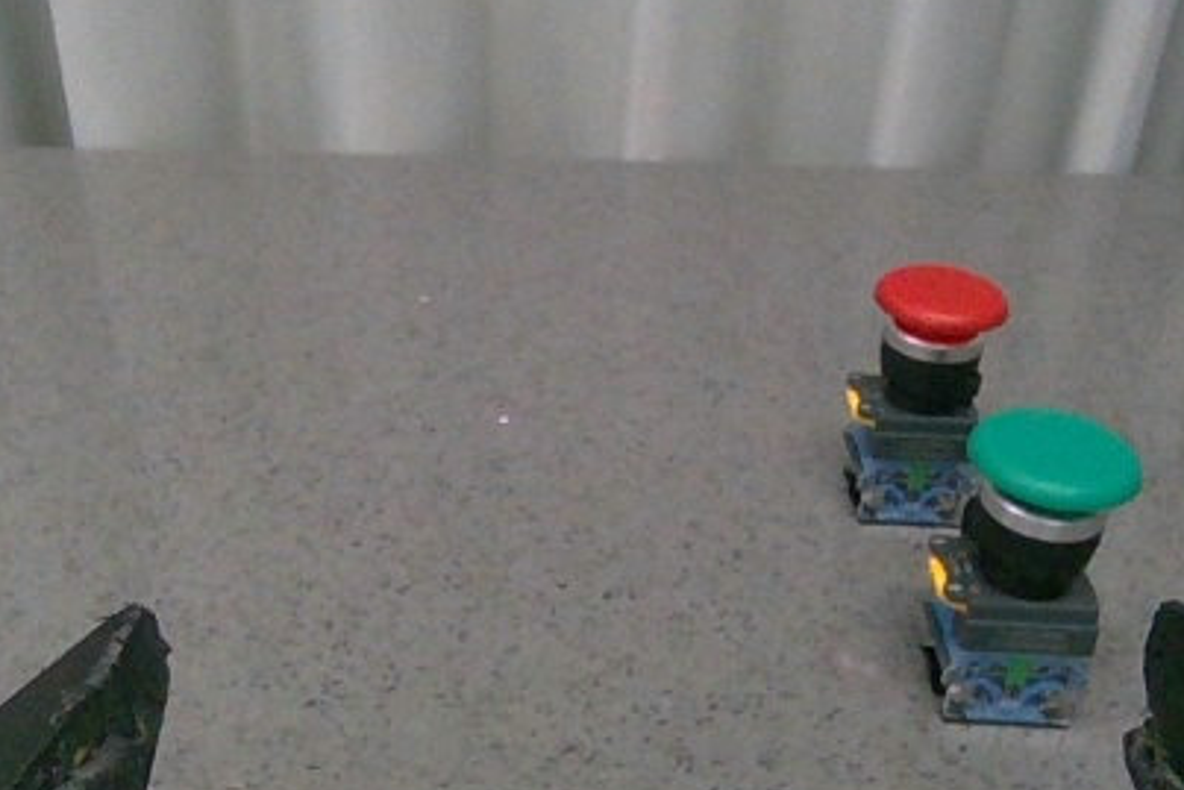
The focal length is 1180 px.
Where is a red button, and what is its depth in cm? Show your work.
Location: (947, 303)
Edges: (879, 305), (1006, 305)
Span in the image = 1006 - 879 = 127 px
Physical span ~ 3.5 cm
Distance = focal length * physical span / span in the image = 1180 * 3.5 / 127 = 32.5 cm
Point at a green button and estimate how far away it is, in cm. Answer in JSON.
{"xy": [1056, 462], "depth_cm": 26.4}
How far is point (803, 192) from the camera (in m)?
0.62
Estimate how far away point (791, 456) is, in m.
0.39
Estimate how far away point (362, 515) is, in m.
0.36
